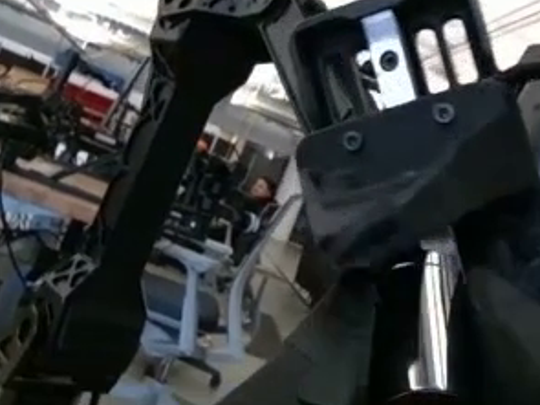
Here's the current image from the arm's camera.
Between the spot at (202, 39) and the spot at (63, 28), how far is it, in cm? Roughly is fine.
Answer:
553
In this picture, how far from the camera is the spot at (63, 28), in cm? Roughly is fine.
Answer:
552
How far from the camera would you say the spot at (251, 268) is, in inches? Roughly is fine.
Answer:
91
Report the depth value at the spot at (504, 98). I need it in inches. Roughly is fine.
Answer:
6
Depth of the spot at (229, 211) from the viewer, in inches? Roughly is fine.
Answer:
79
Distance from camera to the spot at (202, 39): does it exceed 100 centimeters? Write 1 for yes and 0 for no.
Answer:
0
